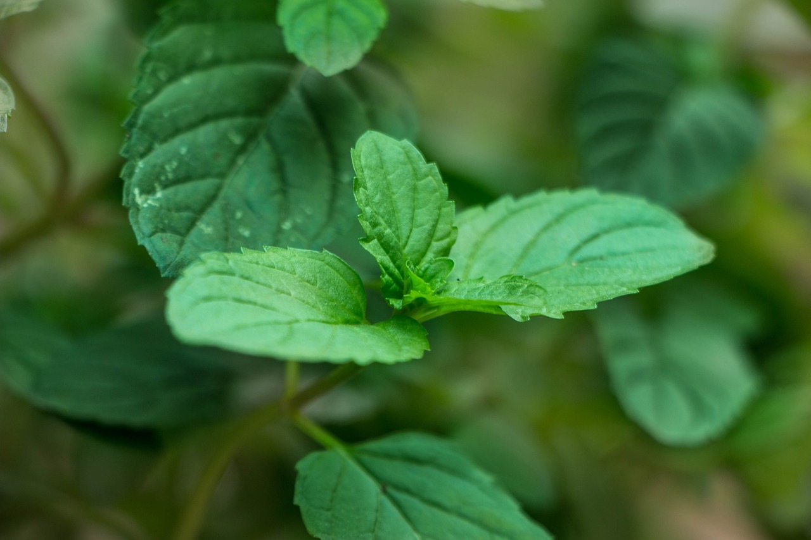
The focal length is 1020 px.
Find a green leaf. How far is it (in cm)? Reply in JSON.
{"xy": [286, 308], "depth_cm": 11.0}
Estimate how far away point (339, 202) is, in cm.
14.0
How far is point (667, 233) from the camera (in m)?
0.13
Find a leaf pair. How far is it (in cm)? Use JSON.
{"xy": [431, 266], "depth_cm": 12.6}
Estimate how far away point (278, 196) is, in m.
0.14
